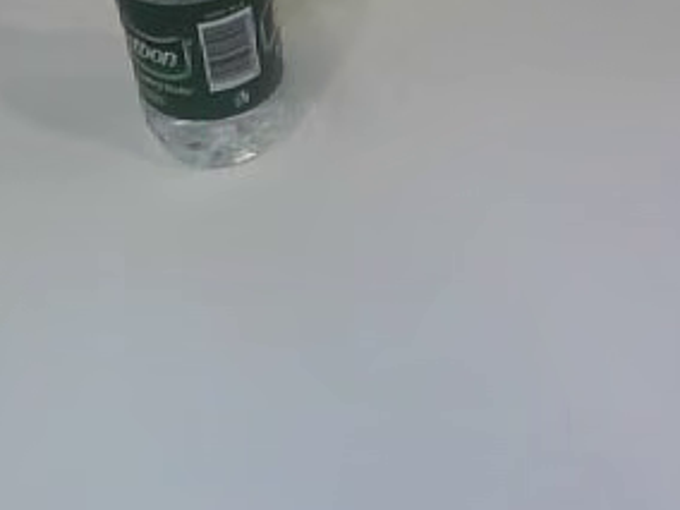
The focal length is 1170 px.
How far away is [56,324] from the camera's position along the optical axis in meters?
0.432

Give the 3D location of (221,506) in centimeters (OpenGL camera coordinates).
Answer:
(-3.8, -8.1, -37.7)

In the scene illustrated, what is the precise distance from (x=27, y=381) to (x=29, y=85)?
162 millimetres

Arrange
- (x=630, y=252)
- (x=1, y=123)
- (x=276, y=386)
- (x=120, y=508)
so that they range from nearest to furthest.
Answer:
1. (x=120, y=508)
2. (x=276, y=386)
3. (x=630, y=252)
4. (x=1, y=123)

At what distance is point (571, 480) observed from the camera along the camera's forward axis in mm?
375

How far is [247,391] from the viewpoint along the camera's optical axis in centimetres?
40.6

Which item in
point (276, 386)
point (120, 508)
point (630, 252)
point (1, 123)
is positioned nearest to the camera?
point (120, 508)

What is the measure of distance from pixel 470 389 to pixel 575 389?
3.6 centimetres

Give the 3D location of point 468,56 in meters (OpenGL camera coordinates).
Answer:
(0.056, 0.086, -0.518)

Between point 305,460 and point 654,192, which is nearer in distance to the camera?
point 305,460

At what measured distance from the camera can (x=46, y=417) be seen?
1.330 feet

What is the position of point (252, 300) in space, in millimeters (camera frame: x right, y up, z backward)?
(-32, -17, -434)

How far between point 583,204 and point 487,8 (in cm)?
12.8

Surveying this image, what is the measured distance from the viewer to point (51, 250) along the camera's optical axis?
457mm

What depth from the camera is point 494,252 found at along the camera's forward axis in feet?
1.449

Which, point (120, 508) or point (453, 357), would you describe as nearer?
point (120, 508)

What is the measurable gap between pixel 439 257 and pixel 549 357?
6.0 centimetres

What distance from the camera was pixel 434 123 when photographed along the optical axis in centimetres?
49.0

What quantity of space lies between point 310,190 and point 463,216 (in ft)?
0.204

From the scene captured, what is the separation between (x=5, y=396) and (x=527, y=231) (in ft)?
0.658

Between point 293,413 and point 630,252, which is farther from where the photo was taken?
point 630,252

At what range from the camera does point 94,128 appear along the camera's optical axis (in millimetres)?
503

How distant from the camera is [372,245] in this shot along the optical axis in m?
0.448
